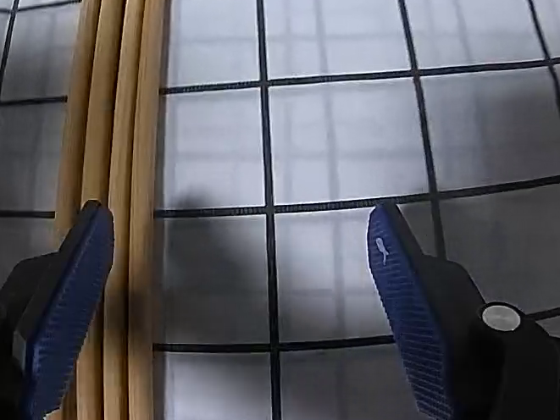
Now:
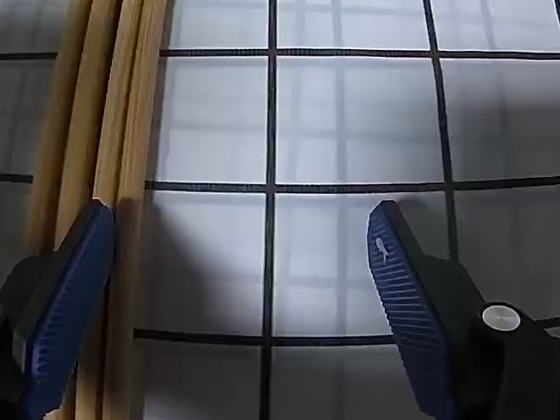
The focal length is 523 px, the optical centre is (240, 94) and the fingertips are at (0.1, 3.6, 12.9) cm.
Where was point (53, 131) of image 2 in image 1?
[69, 168]
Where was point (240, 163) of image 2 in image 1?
[240, 188]
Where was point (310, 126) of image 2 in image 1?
[303, 149]
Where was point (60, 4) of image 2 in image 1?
[66, 50]
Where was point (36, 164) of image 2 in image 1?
[56, 201]
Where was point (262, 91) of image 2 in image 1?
[256, 119]
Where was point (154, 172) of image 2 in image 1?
[161, 201]
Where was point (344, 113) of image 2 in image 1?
[333, 134]
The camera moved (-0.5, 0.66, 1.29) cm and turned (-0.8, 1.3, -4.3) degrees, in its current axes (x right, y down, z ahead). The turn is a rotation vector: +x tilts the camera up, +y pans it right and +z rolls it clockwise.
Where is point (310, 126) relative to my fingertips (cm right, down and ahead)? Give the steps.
In image 1: (303, 149)
Lens distortion: small
Without the rotation = (303, 149) rotated by (0.8, -1.3, 4.3) degrees = (287, 146)
Parallax in x = 287 − 310 = -23 px
Pixels from centre = 287 − 240 = 47 px
Depth = (focal length × move right − pixels from centre × move ahead) / parallax = (523 × (-0.5) − 47 × 1.29) / (-23) = (-261.5 − 60.63) / (-23) = -322.13 / (-23) = 14.0 cm
Right of the camera = (x − centre x) × depth / focal length = (310 − 240) × 14.0 / 523 = 1.9 cm
Down from the camera = (y − centre y) × depth / focal length = (126 − 94) × 14.0 / 523 = 0.9 cm
Offset = (right, down, depth) − fingertips = (1.9, 0.9, 14.0) − (0.1, 3.6, 12.9) = (1.8, -2.7, 1.1) cm
Between the fingers? no
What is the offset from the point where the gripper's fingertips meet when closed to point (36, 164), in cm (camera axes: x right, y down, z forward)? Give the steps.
In image 1: (56, 201)
Lens distortion: too large to triangulate
Depth by eye ≈ 13.5 cm
Right of the camera ≈ -5.6 cm
Down from the camera ≈ 1.9 cm
Offset = (right, down, depth) − fingertips = (-5.6, 1.9, 13.5) − (0.1, 3.6, 12.9) = (-5.7, -1.7, 0.6) cm
Between the fingers? no
